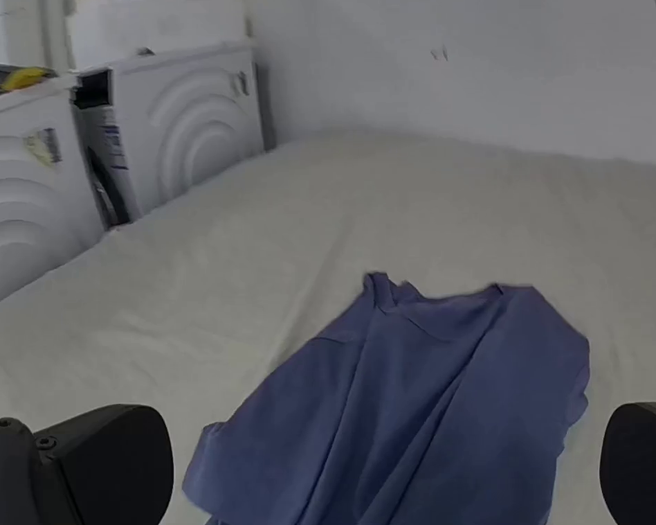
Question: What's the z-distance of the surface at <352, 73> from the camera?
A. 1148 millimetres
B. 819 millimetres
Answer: A

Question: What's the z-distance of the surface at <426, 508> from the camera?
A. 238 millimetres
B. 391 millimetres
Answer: A

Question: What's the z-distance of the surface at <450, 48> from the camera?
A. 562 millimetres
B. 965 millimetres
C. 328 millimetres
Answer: B

